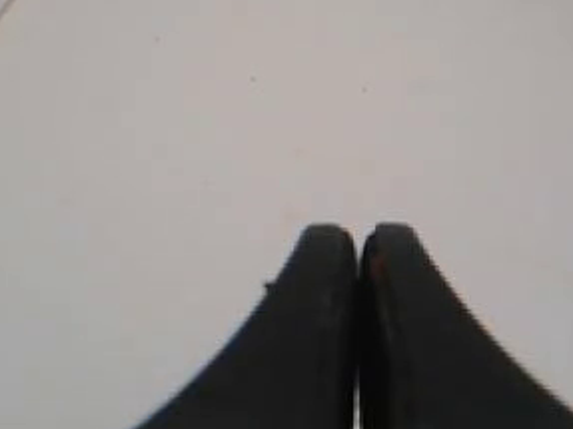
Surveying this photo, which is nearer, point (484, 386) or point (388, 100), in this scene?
point (484, 386)

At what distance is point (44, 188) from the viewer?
409 millimetres

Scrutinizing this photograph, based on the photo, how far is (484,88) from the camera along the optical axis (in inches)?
17.89

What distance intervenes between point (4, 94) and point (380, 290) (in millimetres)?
390

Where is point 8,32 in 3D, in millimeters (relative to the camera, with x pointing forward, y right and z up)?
(501, -141, 92)

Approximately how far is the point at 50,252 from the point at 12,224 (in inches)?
0.92

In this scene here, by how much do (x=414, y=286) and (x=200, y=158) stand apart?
12.82 inches

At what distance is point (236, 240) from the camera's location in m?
0.383

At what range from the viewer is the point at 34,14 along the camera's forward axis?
51.4 centimetres

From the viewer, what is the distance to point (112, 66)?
47.6 centimetres

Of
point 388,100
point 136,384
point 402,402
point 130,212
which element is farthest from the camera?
point 388,100

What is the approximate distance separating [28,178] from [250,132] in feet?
0.308

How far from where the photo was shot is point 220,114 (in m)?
0.443

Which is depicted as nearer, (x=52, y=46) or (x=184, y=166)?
(x=184, y=166)

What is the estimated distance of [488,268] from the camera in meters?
0.369

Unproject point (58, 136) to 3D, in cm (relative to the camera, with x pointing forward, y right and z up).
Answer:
(43.5, -9.9, 3.4)

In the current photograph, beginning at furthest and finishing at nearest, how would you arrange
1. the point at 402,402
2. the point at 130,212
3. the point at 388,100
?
the point at 388,100
the point at 130,212
the point at 402,402

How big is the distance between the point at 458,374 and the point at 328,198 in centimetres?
31.7

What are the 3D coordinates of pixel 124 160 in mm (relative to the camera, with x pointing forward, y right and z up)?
(421, -68, 23)

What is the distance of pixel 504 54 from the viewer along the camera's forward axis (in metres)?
0.476

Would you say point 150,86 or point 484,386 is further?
point 150,86

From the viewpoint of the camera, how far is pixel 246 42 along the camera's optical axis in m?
0.489

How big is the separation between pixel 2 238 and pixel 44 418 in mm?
88
